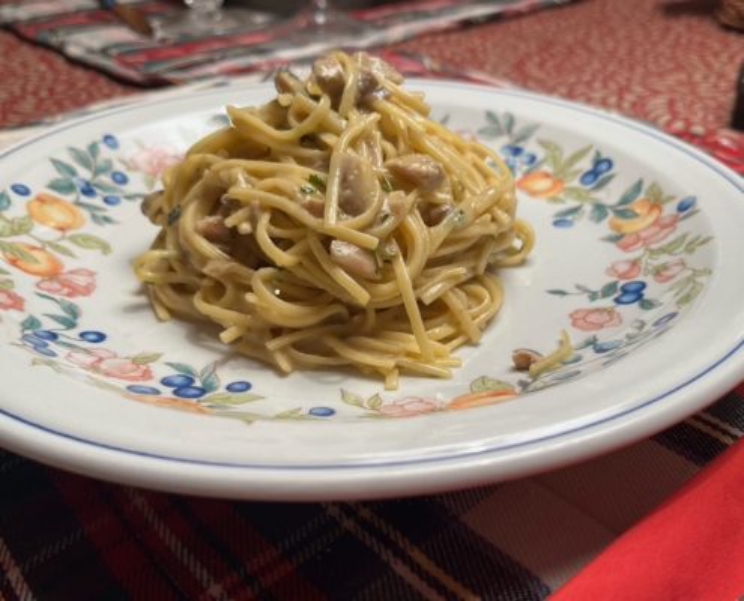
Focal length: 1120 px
The true width of the sliced mushroom seen at <356, 185> is 0.012 m.
The physical width of the tagliolini pasta comes out to 0.126 m.
Looking through the camera, the tagliolini pasta is about 0.347 m away.
